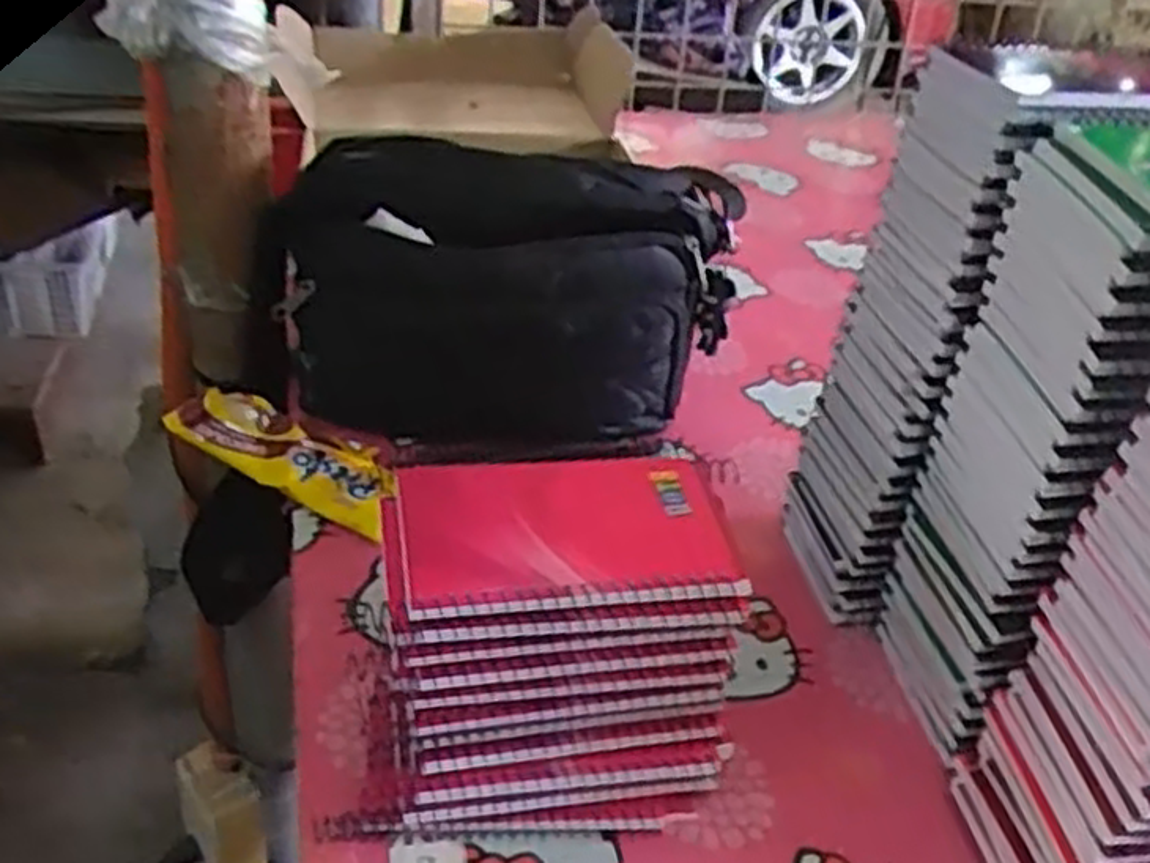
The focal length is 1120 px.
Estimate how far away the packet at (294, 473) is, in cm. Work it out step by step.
Edge pixels: (162, 416), (382, 525)
Actual size ≈ 14.5 cm
Apparent size = √((382 - 162)² + (525 - 416)²) = 246 px
Depth = focal length · actual size / apparent size = 1120 · 14.5 / 246 = 66.0 cm
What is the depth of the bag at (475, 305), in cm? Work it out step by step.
Edge pixels: (258, 252), (729, 299)
Actual size ≈ 29.5 cm
Apparent size = √((729 - 258)² + (299 - 252)²) = 473 px
Depth = focal length · actual size / apparent size = 1120 · 29.5 / 473 = 69.9 cm
